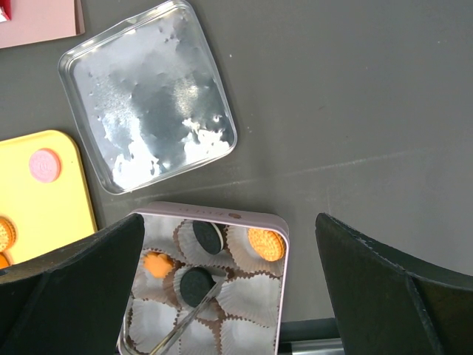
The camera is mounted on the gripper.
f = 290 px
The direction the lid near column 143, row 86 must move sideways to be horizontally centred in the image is right.
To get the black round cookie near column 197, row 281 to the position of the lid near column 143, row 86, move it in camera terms 6.9 cm left, 22.6 cm up and 2.5 cm forward.
